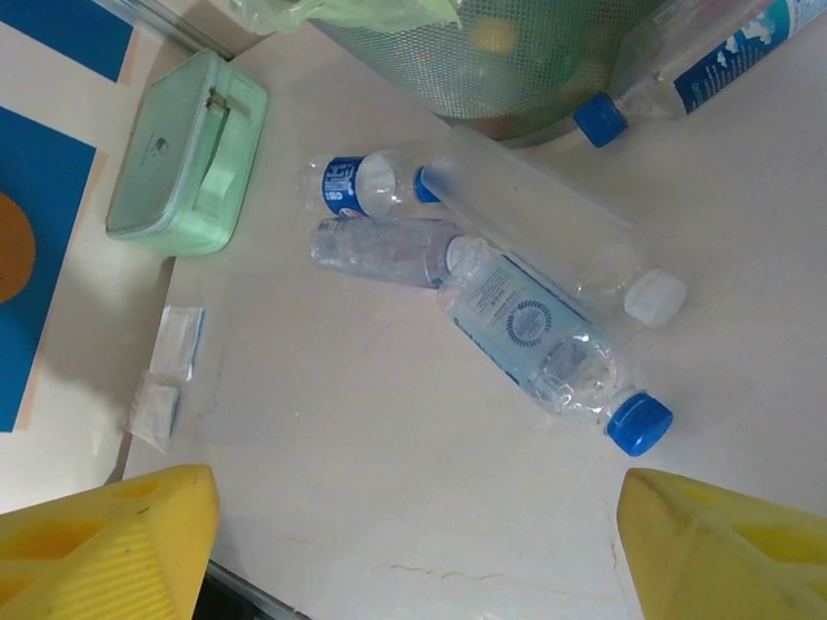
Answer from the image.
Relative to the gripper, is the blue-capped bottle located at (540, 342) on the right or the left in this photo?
Right
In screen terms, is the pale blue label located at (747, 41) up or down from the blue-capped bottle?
Up
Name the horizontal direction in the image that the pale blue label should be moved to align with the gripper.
Left
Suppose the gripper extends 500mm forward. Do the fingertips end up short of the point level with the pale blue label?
No
